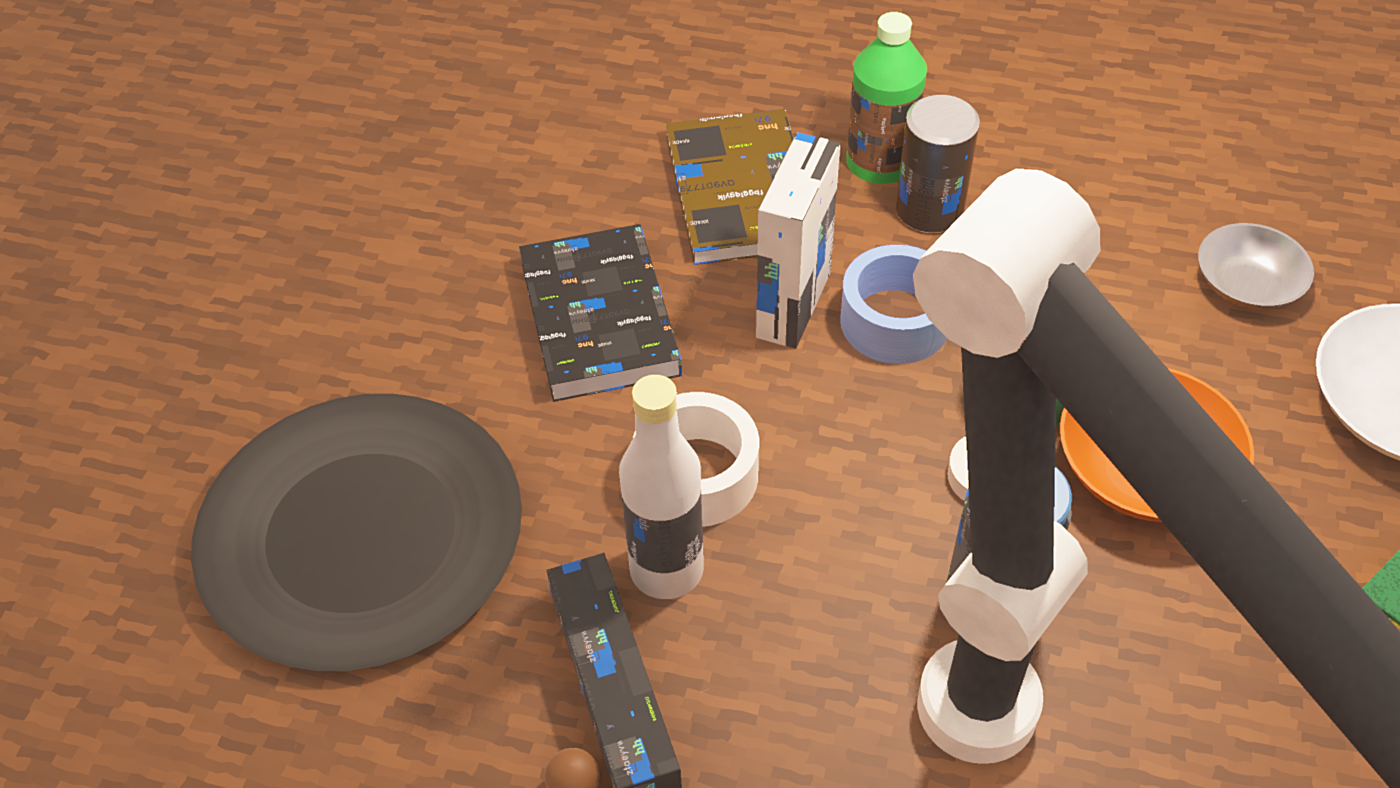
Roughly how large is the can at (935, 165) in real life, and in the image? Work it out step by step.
Real size ≈ 13.2 cm
Opposite edges: (926, 232), (946, 95)
Size in the image = √((946 - 926)² + (232 - 95)²) = 138 px
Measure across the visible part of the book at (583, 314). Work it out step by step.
Real size ≈ 11.7 cm
Opposite edges: (536, 325), (662, 297)
Size in the image = √((662 - 536)² + (325 - 297)²) = 129 px
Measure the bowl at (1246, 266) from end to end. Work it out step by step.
Real size ≈ 9.8 cm
Opposite edges: (1200, 266), (1312, 266)
Size in the image = 1312 - 1200 = 112 px
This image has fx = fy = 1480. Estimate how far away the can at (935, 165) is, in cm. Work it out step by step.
Distance from the camera = focal length × real size / size in the image = 1480 × 13.2 / 138 = 141.6 cm
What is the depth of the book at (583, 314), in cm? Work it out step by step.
Distance from the camera = focal length × real size / size in the image = 1480 × 11.7 / 129 = 134.2 cm
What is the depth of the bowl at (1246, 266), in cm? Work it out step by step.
Distance from the camera = focal length × real size / size in the image = 1480 × 9.8 / 112 = 129.5 cm
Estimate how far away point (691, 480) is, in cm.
107.3
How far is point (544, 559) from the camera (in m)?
1.203
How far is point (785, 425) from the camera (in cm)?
128.2
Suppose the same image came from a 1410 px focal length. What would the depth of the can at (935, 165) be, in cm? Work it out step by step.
Distance from the camera = focal length × real size / size in the image = 1410 × 13.2 / 138 = 134.9 cm
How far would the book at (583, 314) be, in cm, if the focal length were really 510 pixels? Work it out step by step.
Distance from the camera = focal length × real size / size in the image = 510 × 11.7 / 129 = 46.3 cm
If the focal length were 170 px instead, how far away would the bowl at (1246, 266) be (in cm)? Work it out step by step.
Distance from the camera = focal length × real size / size in the image = 170 × 9.8 / 112 = 14.9 cm
